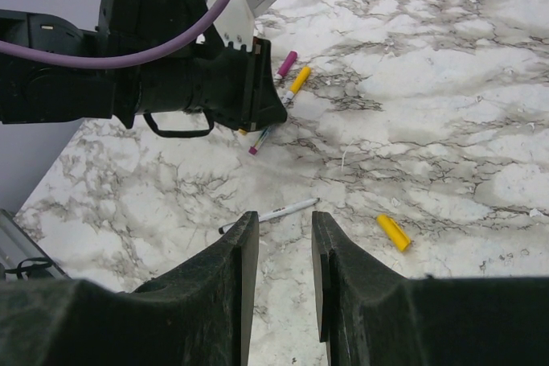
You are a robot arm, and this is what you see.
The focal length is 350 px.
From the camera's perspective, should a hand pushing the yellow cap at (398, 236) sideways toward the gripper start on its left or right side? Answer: Right
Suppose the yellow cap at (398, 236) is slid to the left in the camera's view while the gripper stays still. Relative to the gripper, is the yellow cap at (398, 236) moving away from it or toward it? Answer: Toward it
